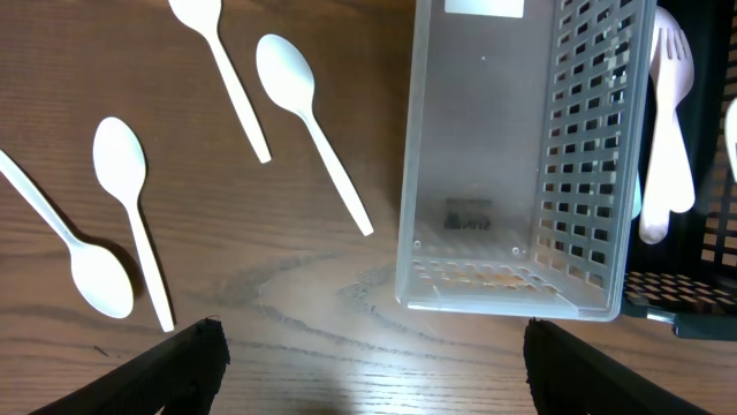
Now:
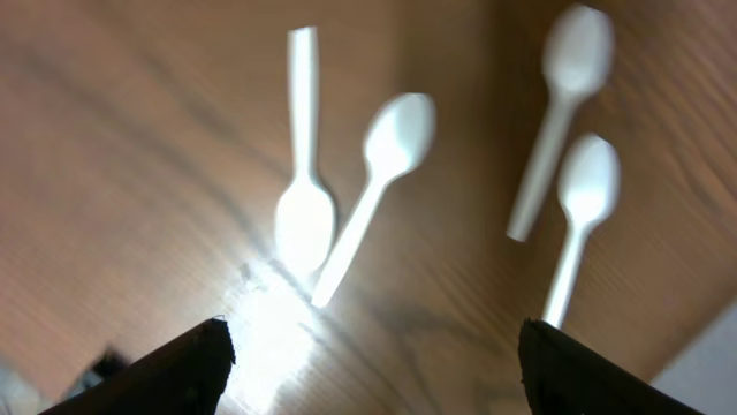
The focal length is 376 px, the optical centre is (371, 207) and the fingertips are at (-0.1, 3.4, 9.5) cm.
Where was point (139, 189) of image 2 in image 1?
out of view
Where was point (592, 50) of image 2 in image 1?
out of view
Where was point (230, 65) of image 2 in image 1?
out of view
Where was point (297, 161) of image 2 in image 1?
[61, 236]
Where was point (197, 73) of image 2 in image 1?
out of view
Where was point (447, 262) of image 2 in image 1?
[235, 220]
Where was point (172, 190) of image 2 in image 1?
out of view
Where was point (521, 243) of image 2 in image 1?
[273, 160]
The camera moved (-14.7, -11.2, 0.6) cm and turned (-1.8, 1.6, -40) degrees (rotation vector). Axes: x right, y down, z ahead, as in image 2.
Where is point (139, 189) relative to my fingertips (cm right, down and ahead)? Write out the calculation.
Same point in image 1: out of view, so can't triangulate
Estimated depth ≈ 27.1 cm
Right of the camera ≈ -16.9 cm
Down from the camera ≈ -1.3 cm
Offset = (right, down, depth) - fingertips = (-16.9, -1.3, 27.1) - (-0.1, 3.4, 9.5) = (-16.8, -4.7, 17.6) cm
Would closing now pinch that exact spot? no
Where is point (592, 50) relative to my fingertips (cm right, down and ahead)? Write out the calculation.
Same point in image 1: out of view, so can't triangulate
Estimated depth ≈ 26.1 cm
Right of the camera ≈ 15.6 cm
Down from the camera ≈ -11.1 cm
Offset = (right, down, depth) - fingertips = (15.6, -11.1, 26.1) - (-0.1, 3.4, 9.5) = (15.7, -14.5, 16.6) cm
Would closing now pinch that exact spot? no
